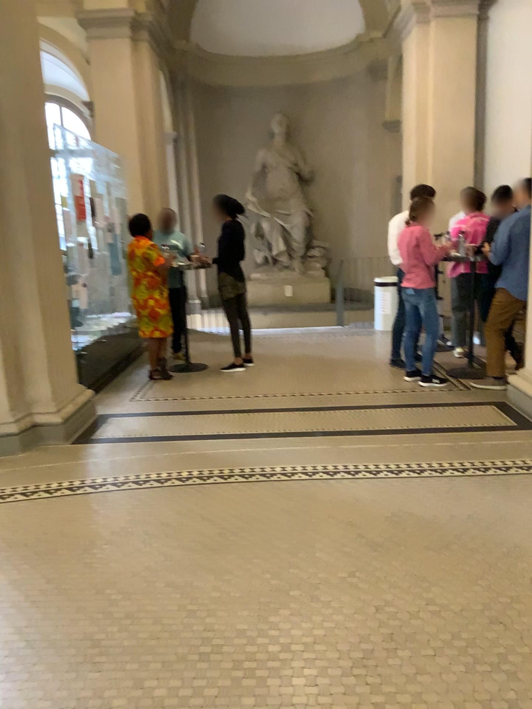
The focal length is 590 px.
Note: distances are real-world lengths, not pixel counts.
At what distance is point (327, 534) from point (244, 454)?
1.15 meters

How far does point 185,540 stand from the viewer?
9.04 feet

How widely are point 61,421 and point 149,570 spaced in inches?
79.4

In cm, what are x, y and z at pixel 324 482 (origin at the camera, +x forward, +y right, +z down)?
(335, 32, 74)

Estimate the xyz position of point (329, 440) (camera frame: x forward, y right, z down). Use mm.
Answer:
(3984, 423, 595)

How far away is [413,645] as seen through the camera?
2.01m

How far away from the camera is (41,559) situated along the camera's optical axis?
2641mm

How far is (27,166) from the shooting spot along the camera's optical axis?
12.9ft

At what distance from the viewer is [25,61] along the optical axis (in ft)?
12.5

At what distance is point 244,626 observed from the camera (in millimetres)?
2141

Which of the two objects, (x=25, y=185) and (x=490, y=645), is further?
(x=25, y=185)

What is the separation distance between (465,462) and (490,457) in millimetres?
175

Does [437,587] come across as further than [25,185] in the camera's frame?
No

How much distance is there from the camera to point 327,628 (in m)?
2.11

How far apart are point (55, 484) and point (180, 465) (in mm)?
732

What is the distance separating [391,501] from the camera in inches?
121

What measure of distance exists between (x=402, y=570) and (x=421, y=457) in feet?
4.15

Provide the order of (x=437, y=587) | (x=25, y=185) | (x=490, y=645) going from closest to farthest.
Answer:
1. (x=490, y=645)
2. (x=437, y=587)
3. (x=25, y=185)

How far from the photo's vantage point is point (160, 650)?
6.66ft

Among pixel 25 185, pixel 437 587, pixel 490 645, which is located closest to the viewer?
pixel 490 645

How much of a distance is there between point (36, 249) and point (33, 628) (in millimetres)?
2663

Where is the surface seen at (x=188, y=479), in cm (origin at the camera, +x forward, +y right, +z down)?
(346, -46, 74)
